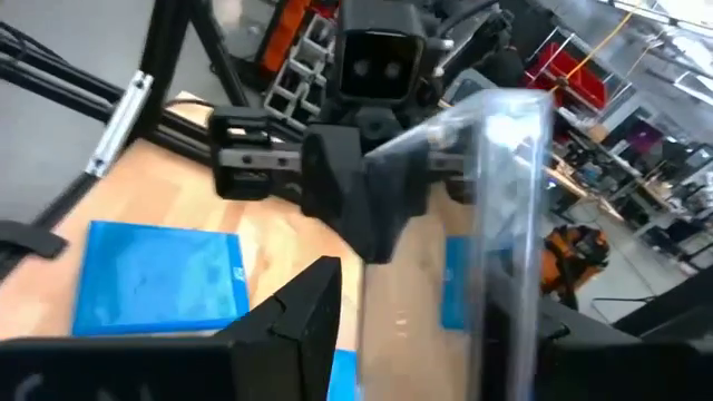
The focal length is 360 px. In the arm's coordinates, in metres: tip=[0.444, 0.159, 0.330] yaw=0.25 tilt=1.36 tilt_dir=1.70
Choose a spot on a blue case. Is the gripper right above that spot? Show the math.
Blue case: pixel (162, 277)
Going straight down, the gripper lands: below the picture
Gap right in the picture ~ -0.098 m
Gap up in the picture ~ 0.207 m
Picture right, in the arm's axes = (cos(yaw), sin(yaw)) = (cos(0.25), sin(0.25)) = (0.969, 0.247)
Picture up, in the arm's axes = (-sin(yaw), cos(yaw)) = (-0.247, 0.969)
Move = gap right * picture right + gap up * picture up = -0.098 * (0.969, 0.247) + 0.207 * (-0.247, 0.969) = (-0.146, 0.176) m
Goal = tip + move = (0.444, 0.159) + (-0.146, 0.176) = (0.298, 0.335) m
Length of the move = sqrt((-0.146)**2 + 0.176**2) = 0.229 m
Lined up (within 0.02 m)? 0.229 >= 0.02, so no
